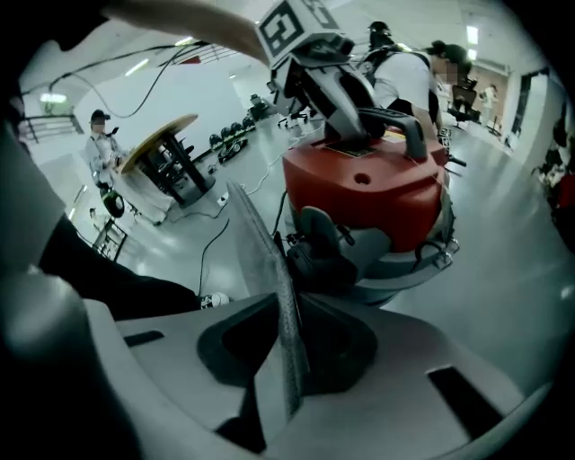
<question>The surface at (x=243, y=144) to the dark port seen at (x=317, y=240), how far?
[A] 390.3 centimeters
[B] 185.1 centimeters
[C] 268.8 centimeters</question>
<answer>C</answer>
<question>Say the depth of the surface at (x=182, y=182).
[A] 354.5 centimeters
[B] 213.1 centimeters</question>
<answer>B</answer>
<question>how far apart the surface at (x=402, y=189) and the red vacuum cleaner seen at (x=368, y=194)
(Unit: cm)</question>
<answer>3.2 centimeters</answer>
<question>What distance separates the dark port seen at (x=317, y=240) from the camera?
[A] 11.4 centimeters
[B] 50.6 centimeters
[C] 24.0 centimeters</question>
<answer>A</answer>
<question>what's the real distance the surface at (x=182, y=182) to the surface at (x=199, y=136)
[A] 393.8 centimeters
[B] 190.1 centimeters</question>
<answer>B</answer>
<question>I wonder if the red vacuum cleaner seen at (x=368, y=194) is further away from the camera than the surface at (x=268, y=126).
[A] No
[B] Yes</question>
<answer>A</answer>
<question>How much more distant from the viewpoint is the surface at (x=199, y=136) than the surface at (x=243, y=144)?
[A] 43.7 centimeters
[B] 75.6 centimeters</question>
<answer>B</answer>
